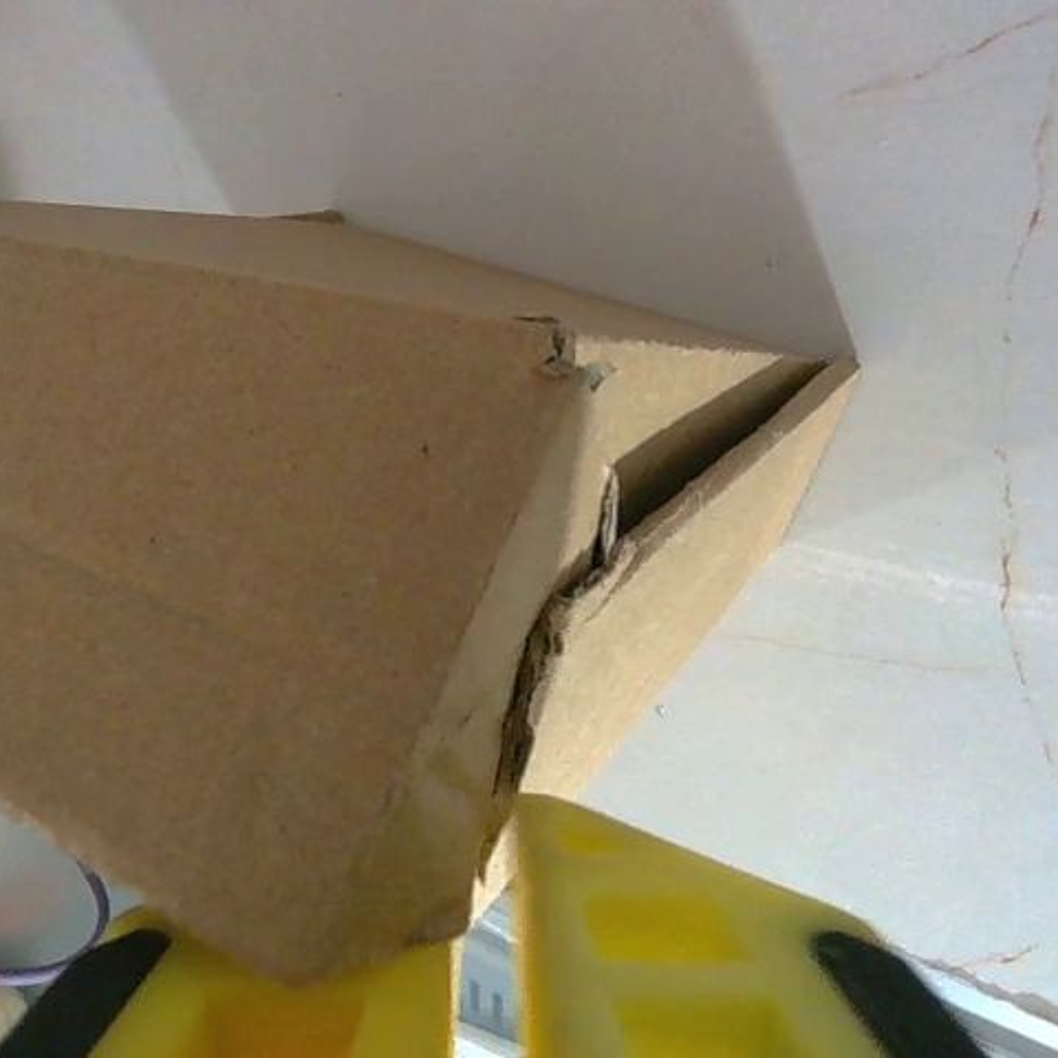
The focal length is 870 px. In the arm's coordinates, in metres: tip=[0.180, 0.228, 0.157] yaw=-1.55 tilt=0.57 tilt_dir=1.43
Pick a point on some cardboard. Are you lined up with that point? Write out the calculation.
Cardboard: pixel (250, 545)
Going straight down, the gripper lands at: (805, 485)
Error right in the image ≈ -0.012 m
Error up in the image ≈ 0.038 m (as if seen from straight overhead; perspective puts the point's pixel below the landing spot)
Image right, in the arm's axes = (cos(yaw), sin(yaw)) = (cos(-1.55), sin(-1.55)) = (0.021, -1.000)
Image up, in the arm's axes = (-sin(yaw), cos(yaw)) = (1.000, 0.021)
Move = error right × image right + error up × image up = -0.012 × (0.021, -1.000) + 0.038 × (1.000, 0.021) = (0.038, 0.013) m
Target = tip + move = (0.180, 0.228) + (0.038, 0.013) = (0.218, 0.241) m
Distance to move = √(0.038² + 0.013²) = 0.040 m
Lined up (within 0.02 m)? 0.040 ≥ 0.02, so no
